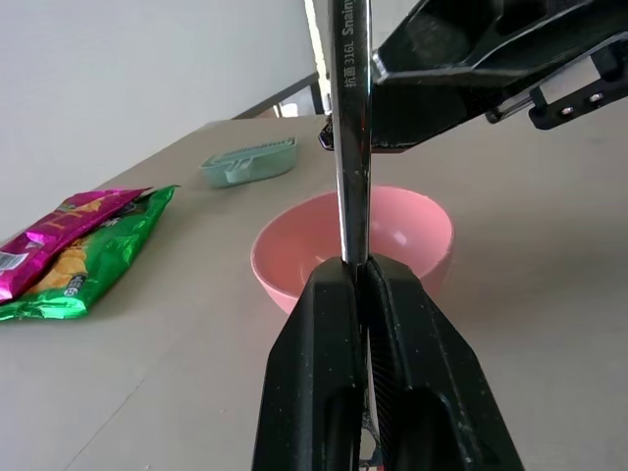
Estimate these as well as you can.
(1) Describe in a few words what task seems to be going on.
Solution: Handling a metal utensil near a bowl
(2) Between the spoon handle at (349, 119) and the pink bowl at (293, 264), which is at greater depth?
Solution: The pink bowl lies farther out.
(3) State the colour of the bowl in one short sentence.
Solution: The bowl is pink.
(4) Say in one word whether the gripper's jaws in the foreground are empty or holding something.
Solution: Holding
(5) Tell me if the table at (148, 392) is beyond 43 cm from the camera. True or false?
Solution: False
